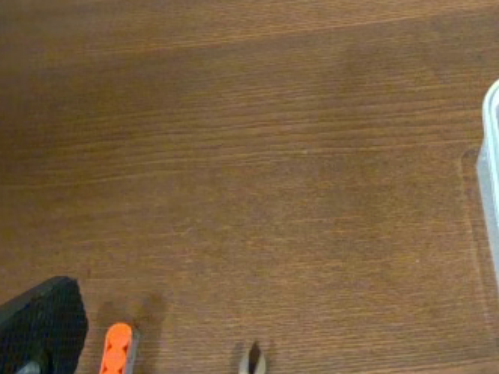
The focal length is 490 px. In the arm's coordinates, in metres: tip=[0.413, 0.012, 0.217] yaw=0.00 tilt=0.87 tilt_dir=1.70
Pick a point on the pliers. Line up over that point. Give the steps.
Pliers: pixel (252, 367)
Spot straight below the gripper: (374, 327)
Gap right in the image ≈ -0.075 m
Gap up in the image ≈ -0.023 m
Image right, in the arm's axes = (cos(yaw), sin(yaw)) = (cos(0.00), sin(0.00)) = (1.000, 0.000)
Image up, in the arm's axes = (-sin(yaw), cos(yaw)) = (0.000, 1.000)
Move = gap right * image right + gap up * image up = -0.075 * (1.000, 0.000) + (-0.023) * (0.000, 1.000) = (-0.075, -0.023) m
New position = tip + move = (0.413, 0.012) + (-0.075, -0.023) = (0.338, -0.011) m
Length of the move = sqrt((-0.075)^2 + (-0.023)^2) = 0.078 m
Lined up already (within 0.02 m)? 0.078 >= 0.02, so no
